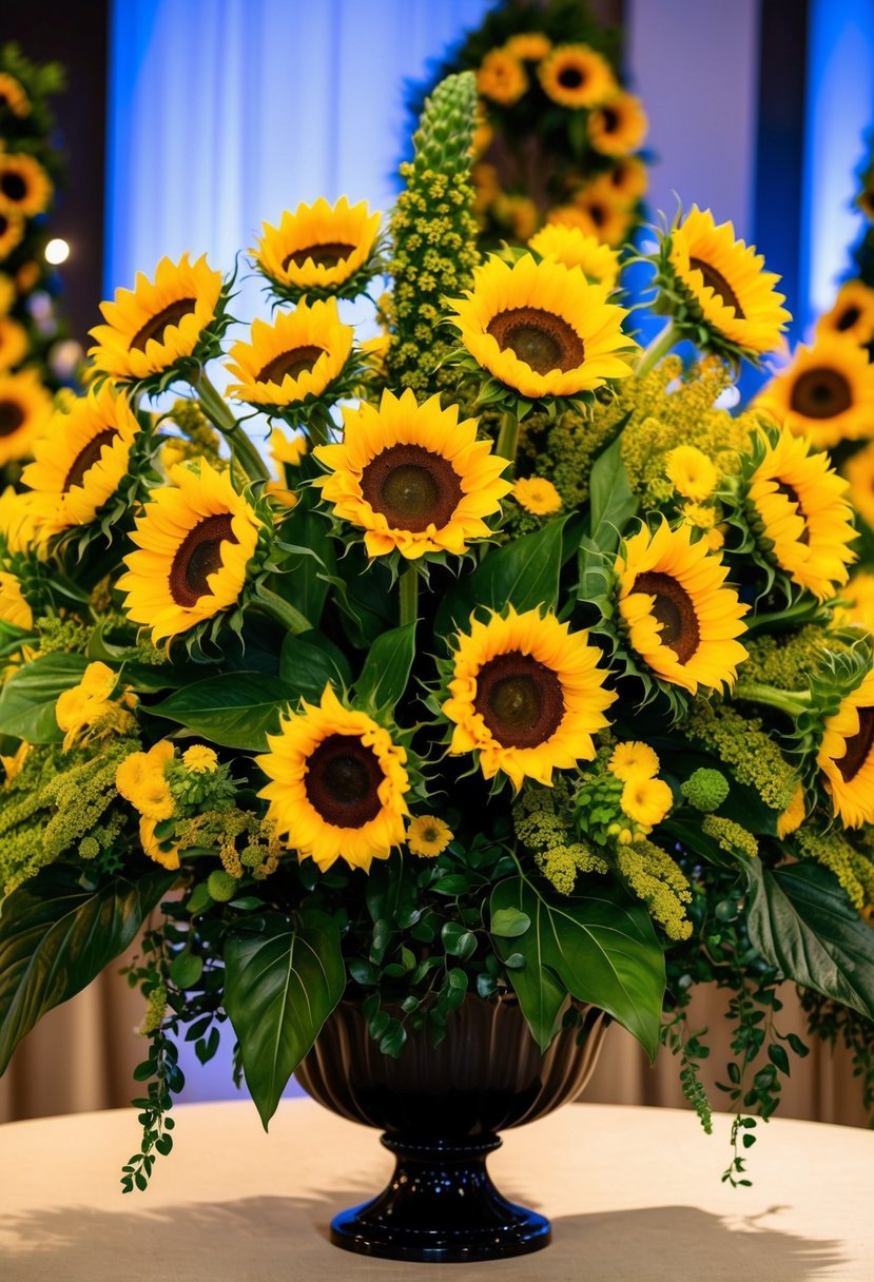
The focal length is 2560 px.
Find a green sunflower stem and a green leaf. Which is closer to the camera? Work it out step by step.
Green sunflower stem: pixel (228, 427), depth ≈ 199.4 cm
Green leaf: pixel (280, 996), depth ≈ 180.3 cm
Compare the depths: 180.3 < 199.4
Closer: green leaf
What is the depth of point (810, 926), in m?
1.915
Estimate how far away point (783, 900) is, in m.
1.920
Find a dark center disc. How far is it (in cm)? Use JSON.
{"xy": [411, 487], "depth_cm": 183.2}
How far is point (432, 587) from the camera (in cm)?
196.2
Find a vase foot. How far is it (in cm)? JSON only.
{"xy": [441, 1209], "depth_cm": 198.6}
